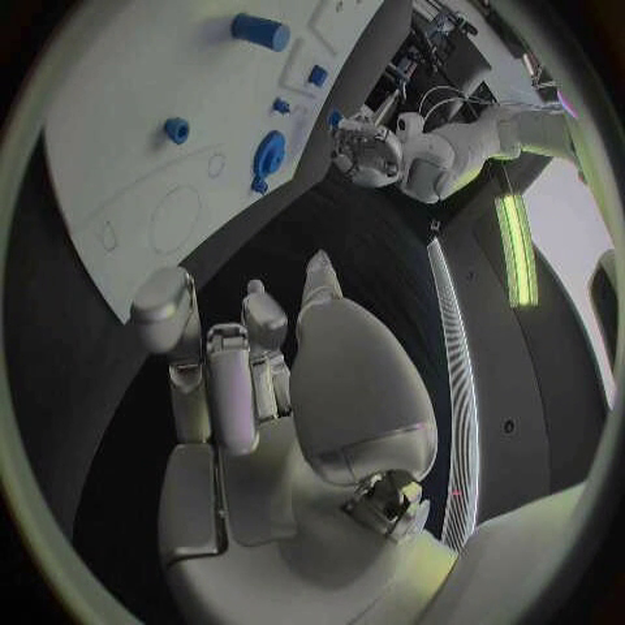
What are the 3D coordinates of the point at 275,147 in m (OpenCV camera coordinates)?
(-0.046, -0.185, 0.203)

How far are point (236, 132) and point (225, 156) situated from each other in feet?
0.081

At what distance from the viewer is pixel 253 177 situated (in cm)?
23.1

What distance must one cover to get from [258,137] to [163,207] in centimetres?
13.8

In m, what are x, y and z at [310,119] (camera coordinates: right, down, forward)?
(0.005, -0.287, 0.251)

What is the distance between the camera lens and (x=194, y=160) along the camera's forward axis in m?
0.116

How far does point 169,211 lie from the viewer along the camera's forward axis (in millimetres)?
124

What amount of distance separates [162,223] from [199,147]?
0.065 metres

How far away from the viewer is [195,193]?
0.144 meters

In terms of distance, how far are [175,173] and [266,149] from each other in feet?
0.431

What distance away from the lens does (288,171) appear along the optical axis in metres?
0.335

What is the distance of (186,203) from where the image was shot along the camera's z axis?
0.141 m

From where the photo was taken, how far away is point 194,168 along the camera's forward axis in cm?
12.2

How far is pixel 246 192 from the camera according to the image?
0.784 ft

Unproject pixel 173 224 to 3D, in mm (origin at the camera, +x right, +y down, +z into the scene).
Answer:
(-135, -71, 138)

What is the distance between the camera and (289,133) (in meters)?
0.232

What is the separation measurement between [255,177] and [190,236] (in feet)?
0.410
